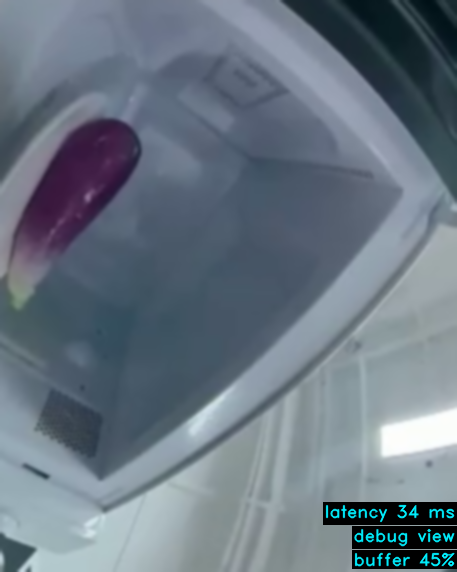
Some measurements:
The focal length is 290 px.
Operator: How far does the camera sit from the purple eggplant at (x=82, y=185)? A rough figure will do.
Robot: Maybe 6 in.
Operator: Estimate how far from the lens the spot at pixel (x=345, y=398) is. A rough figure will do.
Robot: Roughly 108 in from the viewpoint.
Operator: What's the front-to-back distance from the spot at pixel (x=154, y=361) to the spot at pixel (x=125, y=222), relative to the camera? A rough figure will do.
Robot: About 4 in.
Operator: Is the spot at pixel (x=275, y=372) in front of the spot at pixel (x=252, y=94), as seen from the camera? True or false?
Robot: true
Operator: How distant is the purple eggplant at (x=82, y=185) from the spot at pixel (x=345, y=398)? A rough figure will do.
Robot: Close to 120 in.
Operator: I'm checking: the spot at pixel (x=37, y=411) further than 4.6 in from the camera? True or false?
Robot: true
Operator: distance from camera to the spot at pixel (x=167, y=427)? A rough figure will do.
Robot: Roughly 7 in.
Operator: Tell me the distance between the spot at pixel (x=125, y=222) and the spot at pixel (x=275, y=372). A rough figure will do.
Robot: Just about 12 in.
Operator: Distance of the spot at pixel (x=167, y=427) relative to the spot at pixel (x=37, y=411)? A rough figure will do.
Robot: Looks like 4 in.
